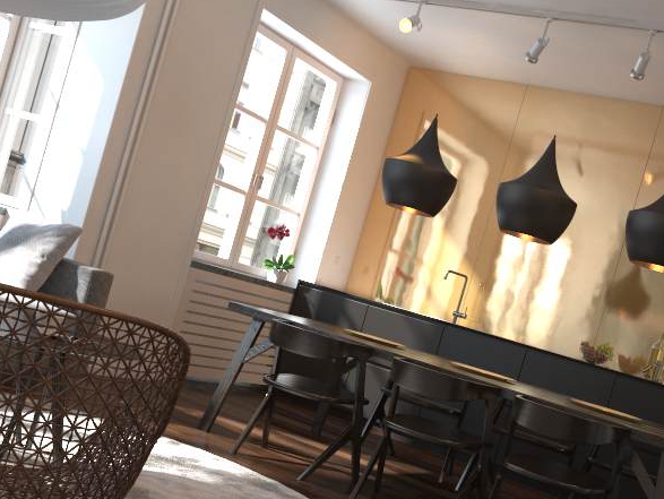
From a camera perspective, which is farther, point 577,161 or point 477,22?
point 577,161

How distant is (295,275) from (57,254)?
9.51 feet

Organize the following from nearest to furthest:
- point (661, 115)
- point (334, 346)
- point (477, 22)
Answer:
point (334, 346), point (477, 22), point (661, 115)

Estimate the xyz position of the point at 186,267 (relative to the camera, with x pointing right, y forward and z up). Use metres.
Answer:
(-0.93, 6.51, -0.12)

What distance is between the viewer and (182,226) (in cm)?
642

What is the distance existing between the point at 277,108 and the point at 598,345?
283cm

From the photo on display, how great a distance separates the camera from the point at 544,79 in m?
7.34

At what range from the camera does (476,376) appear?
4.66m

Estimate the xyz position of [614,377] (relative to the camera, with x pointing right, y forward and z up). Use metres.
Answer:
(1.78, 6.15, -0.80)

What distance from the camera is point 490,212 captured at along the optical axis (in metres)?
7.59

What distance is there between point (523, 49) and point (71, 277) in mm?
3389

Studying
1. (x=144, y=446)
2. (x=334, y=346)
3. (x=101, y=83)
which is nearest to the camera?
(x=144, y=446)

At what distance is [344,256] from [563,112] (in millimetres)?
2037

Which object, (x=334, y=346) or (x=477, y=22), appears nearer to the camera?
(x=334, y=346)

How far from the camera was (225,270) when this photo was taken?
6852 mm

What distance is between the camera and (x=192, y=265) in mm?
6568

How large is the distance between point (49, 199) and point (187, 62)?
3.76ft

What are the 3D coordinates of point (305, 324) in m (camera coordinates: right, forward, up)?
(-0.13, 5.04, -0.38)

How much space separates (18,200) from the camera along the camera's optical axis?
605 centimetres

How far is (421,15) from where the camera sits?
6.74 m

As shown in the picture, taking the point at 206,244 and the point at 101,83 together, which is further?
the point at 206,244

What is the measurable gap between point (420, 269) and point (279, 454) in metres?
3.03

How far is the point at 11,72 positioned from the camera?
20.6 feet
